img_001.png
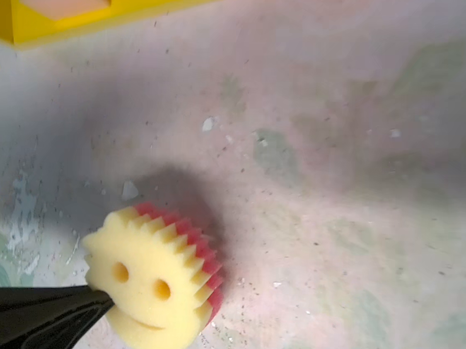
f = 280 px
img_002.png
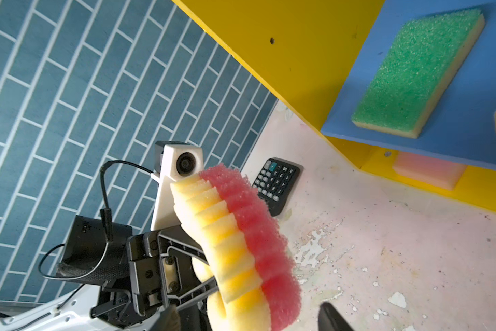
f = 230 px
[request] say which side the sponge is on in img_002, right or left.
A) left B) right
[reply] B)
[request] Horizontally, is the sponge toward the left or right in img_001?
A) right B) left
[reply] B)
